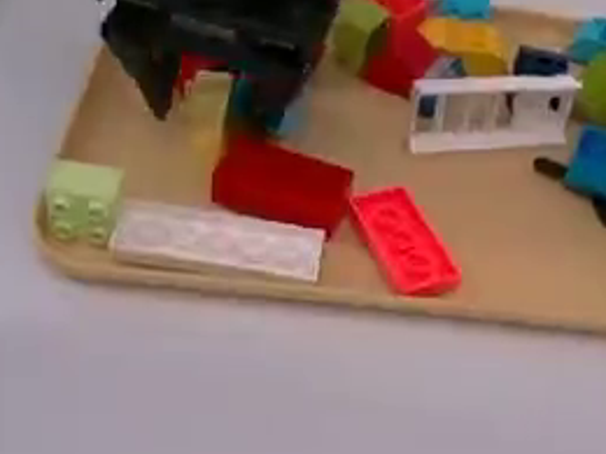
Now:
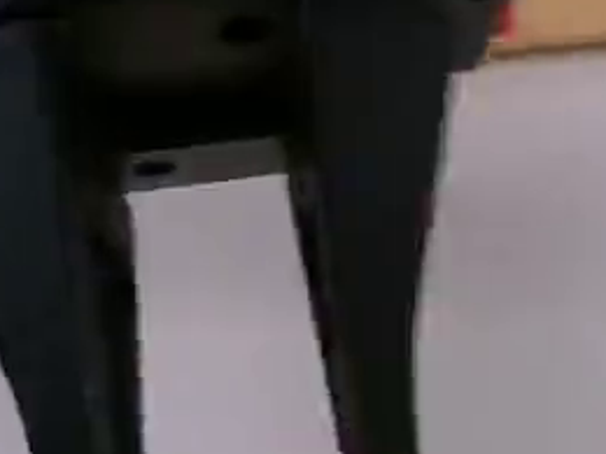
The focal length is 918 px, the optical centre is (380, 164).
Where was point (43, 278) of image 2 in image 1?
moved
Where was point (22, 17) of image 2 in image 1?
moved
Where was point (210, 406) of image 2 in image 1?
out of view
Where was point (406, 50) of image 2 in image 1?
moved
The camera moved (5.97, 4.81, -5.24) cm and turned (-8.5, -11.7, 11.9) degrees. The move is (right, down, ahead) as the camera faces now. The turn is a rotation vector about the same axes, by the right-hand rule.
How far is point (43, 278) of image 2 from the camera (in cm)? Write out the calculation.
Match in image 1: it moved, so can't triangulate
Depth ≈ 10.7 cm
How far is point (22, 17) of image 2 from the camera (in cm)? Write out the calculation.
Match in image 1: it moved, so can't triangulate
Depth ≈ 10.8 cm
